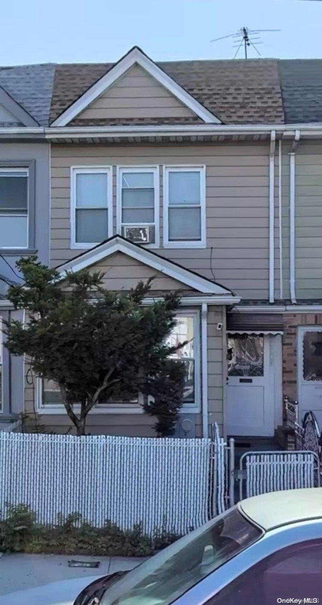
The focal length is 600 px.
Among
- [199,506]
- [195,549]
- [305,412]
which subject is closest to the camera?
[195,549]

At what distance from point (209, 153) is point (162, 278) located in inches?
110

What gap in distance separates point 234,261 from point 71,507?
5460 mm

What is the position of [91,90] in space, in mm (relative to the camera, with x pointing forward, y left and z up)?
(10336, 1205, 3675)

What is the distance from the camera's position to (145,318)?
691cm

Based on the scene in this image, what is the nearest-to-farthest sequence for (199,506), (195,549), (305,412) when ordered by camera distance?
(195,549) → (199,506) → (305,412)

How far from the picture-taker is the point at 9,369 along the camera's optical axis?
955cm

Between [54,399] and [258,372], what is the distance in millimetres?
3646

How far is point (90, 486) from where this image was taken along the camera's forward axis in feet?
20.8

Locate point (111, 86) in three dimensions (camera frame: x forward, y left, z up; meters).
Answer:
(10.48, 0.86, 3.80)

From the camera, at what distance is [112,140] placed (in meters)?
10.2

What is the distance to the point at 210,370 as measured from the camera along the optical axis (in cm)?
890

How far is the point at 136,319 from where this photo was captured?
6.64 metres

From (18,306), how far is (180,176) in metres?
4.43

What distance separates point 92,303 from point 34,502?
2436 millimetres

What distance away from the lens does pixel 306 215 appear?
10484 millimetres

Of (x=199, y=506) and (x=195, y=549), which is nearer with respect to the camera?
(x=195, y=549)

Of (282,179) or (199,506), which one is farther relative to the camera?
(282,179)

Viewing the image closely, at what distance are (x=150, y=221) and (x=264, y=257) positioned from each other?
82.2 inches

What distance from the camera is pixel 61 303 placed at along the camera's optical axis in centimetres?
680

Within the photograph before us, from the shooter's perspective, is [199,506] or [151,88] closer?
[199,506]

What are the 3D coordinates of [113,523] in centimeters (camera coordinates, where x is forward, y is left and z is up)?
(622, 49, -230)

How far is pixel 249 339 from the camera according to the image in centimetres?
1061
